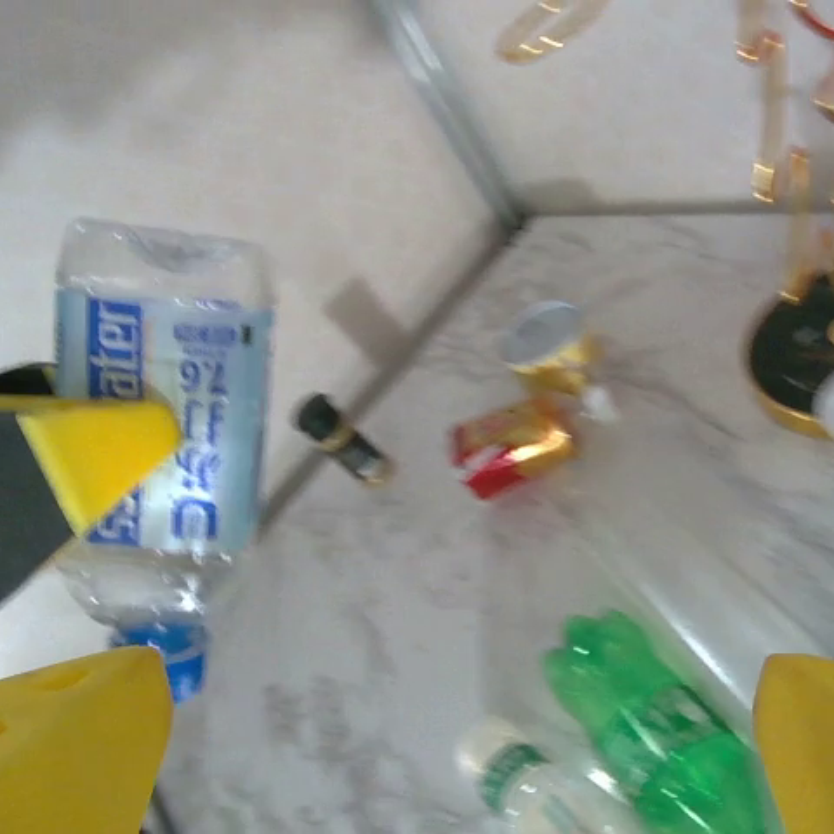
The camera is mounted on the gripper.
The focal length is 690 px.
Where's the green bottle relative to the claw, left or right?
[A] left [B] right
B
what's the forward distance to the green bottle from the fingertips along the approach axis
[A] 149.5 centimeters [B] 69.0 centimeters [C] 14.7 centimeters [D] 31.9 centimeters
C
Up or down from the gripper's aim in the wrist cam: how far to the green bottle?
[A] up: 19.9 centimeters [B] down: 19.9 centimeters
B
